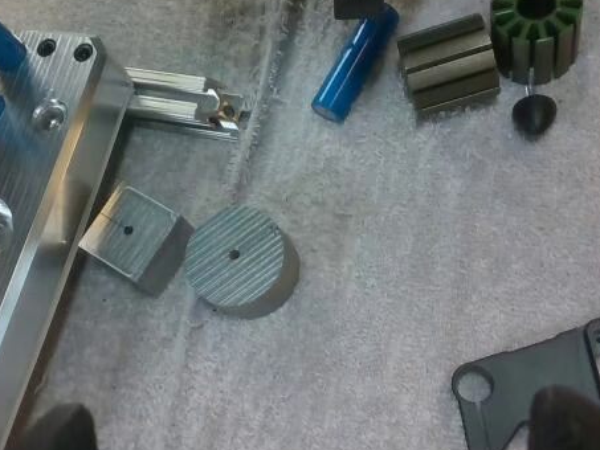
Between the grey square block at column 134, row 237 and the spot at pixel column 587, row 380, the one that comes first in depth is the spot at pixel column 587, row 380.
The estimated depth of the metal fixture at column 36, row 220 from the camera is 37.8 centimetres.
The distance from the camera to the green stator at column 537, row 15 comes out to 37.3 centimetres.
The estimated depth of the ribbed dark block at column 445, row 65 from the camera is 37.8 centimetres.
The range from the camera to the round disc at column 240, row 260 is 37.7 centimetres.
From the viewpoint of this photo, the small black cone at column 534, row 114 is 37.9 centimetres away.
